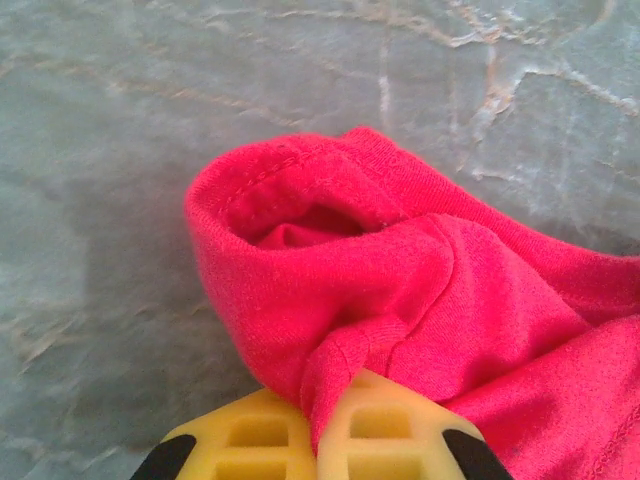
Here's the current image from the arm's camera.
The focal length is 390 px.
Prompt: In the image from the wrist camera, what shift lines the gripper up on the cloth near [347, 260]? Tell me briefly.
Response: Move the gripper 5mm to the right and 33mm up.

